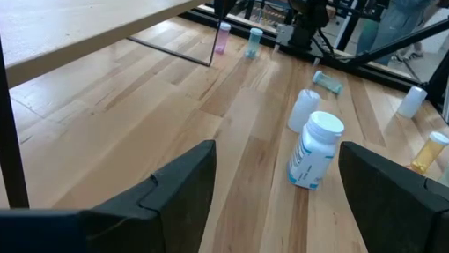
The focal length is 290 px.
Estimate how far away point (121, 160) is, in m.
0.296
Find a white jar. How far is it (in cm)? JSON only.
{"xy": [322, 130], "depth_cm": 30.1}
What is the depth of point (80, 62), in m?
0.430
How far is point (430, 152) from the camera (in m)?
0.423
